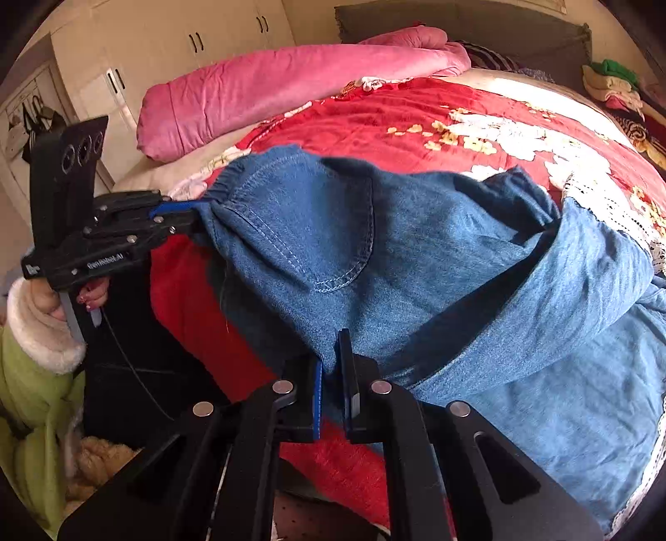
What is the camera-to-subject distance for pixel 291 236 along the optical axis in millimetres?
139

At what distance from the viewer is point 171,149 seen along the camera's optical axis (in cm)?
52.7

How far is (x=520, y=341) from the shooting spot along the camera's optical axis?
91mm

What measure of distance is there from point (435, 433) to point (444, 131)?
34.4cm

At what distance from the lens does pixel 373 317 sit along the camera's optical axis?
0.408ft

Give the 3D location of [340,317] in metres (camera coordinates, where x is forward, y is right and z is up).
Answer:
(0.124, 0.005, -0.021)

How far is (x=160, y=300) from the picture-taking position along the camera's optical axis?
229 millimetres

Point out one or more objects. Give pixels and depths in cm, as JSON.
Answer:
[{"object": "red floral bedspread", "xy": [416, 121], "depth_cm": 30.5}, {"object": "blue denim pants", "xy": [416, 266], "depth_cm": 12.5}]

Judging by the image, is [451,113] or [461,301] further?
[451,113]

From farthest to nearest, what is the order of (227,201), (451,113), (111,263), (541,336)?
(451,113) > (227,201) > (111,263) > (541,336)

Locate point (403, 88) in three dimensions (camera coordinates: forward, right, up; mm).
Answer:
(507, 186, 476)

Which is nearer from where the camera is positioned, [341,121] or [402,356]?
[402,356]

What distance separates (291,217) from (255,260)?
0.115 feet

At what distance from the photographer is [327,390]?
10.0 cm

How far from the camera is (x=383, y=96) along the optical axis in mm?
446

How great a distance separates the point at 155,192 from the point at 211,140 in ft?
1.662

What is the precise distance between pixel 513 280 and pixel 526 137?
0.308 m

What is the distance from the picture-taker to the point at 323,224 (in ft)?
0.498
